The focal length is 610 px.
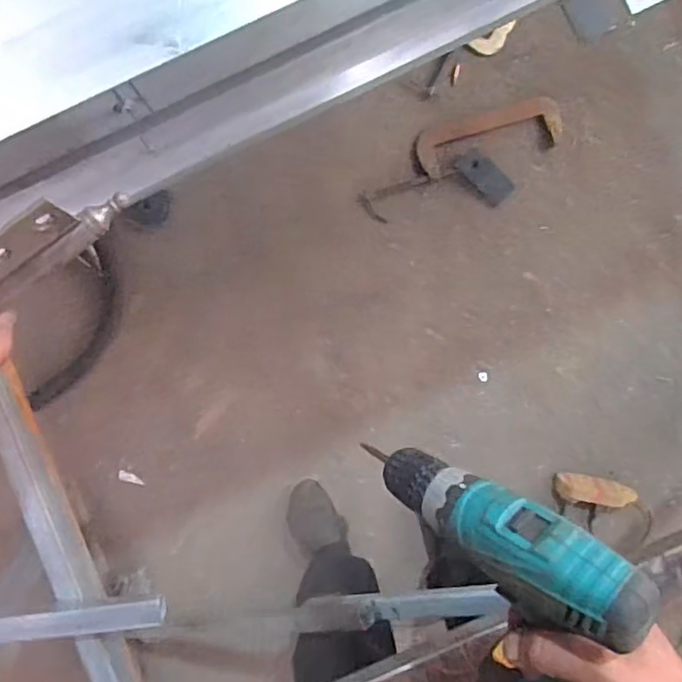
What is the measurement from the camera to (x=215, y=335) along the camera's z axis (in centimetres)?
139.9

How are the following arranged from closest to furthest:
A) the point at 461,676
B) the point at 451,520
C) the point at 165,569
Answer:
1. the point at 451,520
2. the point at 461,676
3. the point at 165,569

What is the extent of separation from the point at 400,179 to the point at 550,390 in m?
0.589

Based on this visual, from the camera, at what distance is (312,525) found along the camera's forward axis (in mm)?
1267

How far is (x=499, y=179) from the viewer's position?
138.9 cm

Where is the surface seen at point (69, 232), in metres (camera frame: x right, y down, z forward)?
(-0.160, -0.064, 0.358)

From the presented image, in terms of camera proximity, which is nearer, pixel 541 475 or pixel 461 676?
pixel 461 676

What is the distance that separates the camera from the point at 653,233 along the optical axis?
139.5cm

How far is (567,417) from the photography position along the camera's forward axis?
137.3 cm

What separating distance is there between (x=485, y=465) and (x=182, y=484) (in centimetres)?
68.0

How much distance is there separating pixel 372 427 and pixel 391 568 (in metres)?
0.300

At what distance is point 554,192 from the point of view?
4.538 feet

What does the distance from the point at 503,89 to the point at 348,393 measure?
76.8 cm

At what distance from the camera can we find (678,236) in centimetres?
139.2

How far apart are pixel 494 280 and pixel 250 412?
2.086 feet

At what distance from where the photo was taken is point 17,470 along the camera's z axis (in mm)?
490

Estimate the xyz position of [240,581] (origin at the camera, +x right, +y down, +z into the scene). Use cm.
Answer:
(-22.3, 53.8, 135.6)

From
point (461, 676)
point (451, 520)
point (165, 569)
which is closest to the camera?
point (451, 520)

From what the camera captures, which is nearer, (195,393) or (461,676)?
(461,676)

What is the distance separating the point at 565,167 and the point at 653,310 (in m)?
0.389

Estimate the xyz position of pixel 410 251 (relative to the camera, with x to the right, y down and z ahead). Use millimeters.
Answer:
(159, -205, 1388)

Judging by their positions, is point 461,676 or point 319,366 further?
point 319,366

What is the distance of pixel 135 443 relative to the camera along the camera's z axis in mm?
1364
